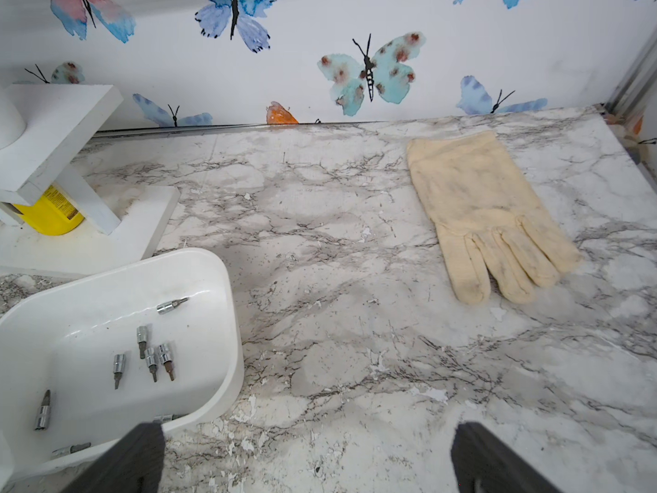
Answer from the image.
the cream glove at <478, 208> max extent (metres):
0.24
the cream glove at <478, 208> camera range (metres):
0.38
